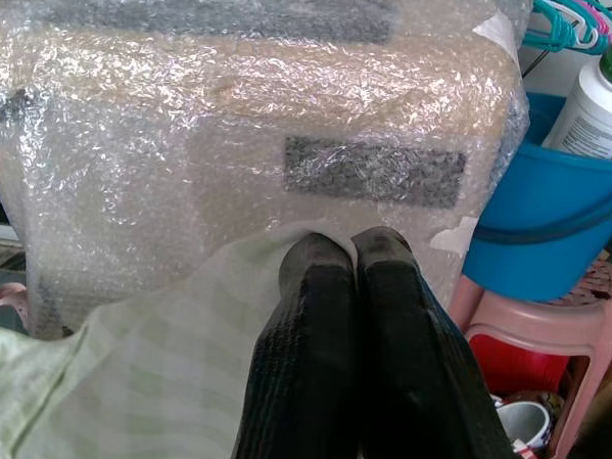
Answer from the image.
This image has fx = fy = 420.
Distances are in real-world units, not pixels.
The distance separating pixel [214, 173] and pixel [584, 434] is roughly 0.915 m.
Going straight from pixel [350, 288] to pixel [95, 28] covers 0.347 m.
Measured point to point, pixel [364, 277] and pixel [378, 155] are 0.256 m apart.
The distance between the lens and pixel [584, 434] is 0.822 m.
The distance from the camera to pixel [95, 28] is 0.322 m.
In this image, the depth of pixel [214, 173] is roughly 0.343 m.
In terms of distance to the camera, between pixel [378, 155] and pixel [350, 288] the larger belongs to pixel [378, 155].
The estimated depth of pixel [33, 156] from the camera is 0.380 m.
